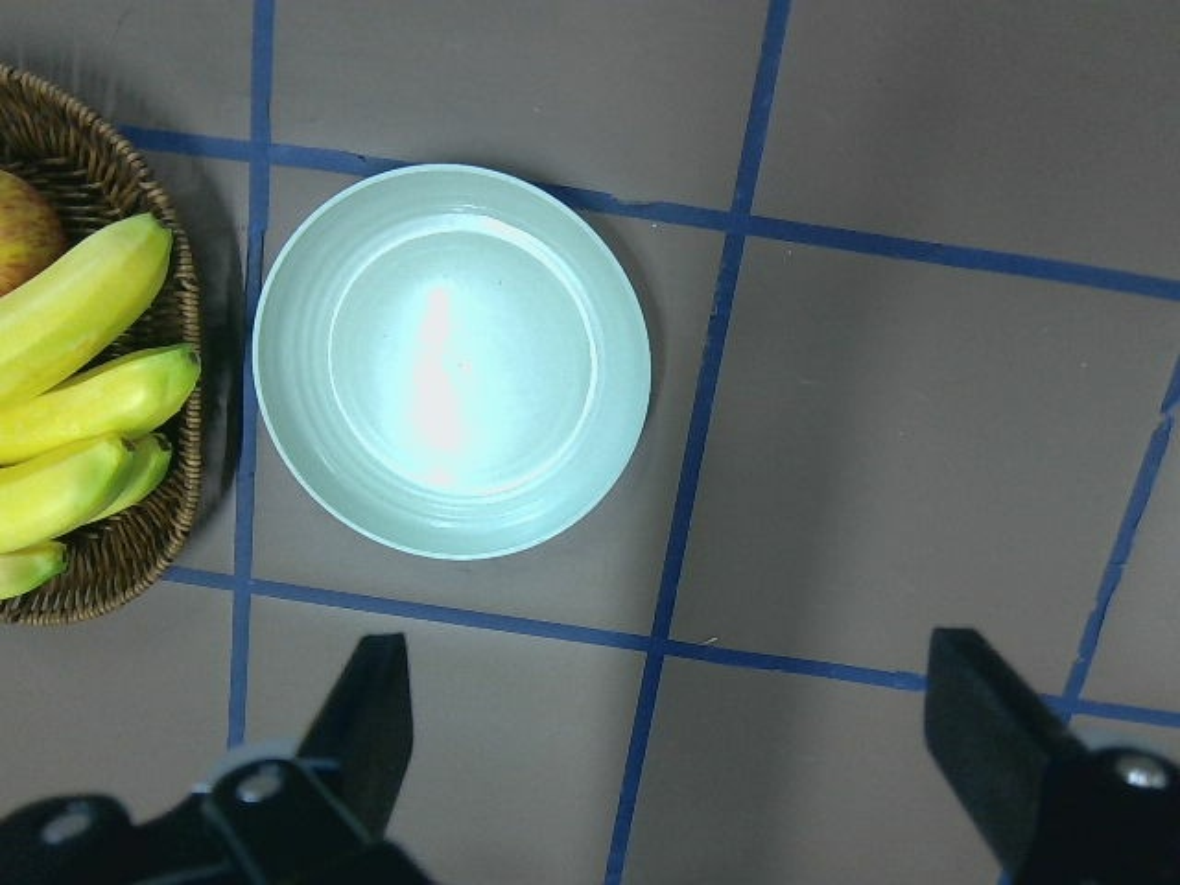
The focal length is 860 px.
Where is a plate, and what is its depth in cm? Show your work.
Pixel: (452, 358)
Opposite edges: (253, 361), (649, 361)
Size in the image = 649 − 253 = 396 px
Actual size ≈ 19.6 cm
Depth = focal length × actual size / size in the image = 860 × 19.6 / 396 = 42.6 cm
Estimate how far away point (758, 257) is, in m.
0.43
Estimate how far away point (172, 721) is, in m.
0.52
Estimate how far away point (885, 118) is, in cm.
41.2
